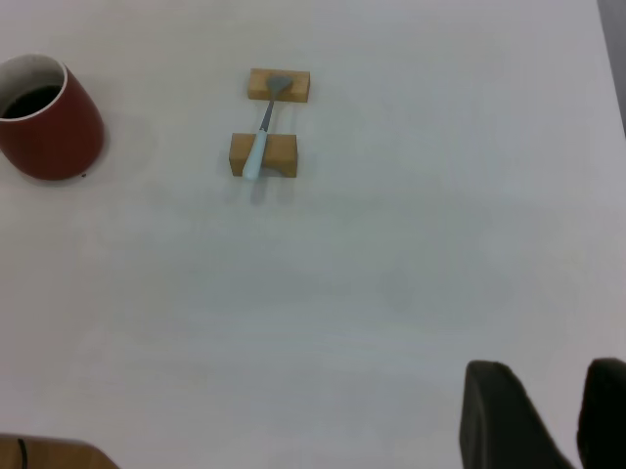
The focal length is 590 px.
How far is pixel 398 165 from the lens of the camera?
568mm

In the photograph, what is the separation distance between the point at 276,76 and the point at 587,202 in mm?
322

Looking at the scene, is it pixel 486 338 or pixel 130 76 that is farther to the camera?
pixel 130 76

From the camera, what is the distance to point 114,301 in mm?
504

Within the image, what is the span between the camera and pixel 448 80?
2.030 feet

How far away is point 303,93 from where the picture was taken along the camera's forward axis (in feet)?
1.977

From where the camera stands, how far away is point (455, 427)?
0.450m

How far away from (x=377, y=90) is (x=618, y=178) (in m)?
0.244

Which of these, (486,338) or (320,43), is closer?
(486,338)

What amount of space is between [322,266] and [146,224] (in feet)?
0.540

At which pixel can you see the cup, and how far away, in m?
[50, 133], 0.517 m

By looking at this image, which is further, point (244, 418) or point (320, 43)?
point (320, 43)

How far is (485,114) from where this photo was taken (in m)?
0.596

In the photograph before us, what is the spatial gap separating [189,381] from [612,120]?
0.471 metres

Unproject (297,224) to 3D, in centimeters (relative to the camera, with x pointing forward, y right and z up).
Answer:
(53.8, -0.9, 1.4)

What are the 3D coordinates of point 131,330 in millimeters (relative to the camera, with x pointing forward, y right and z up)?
(491, -145, -75)

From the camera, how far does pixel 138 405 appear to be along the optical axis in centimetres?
46.1

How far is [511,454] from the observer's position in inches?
3.41
